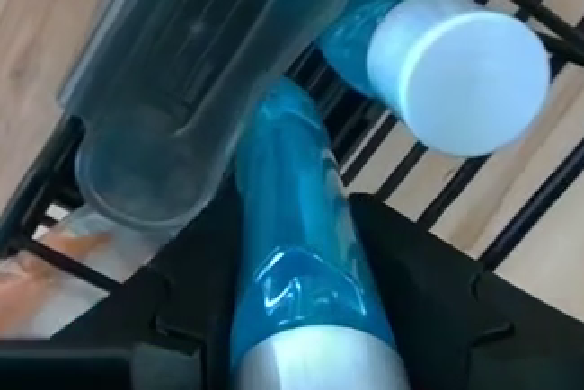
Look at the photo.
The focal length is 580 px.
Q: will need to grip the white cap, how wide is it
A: approximately 0.028 m
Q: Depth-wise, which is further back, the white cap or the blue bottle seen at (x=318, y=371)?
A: the white cap
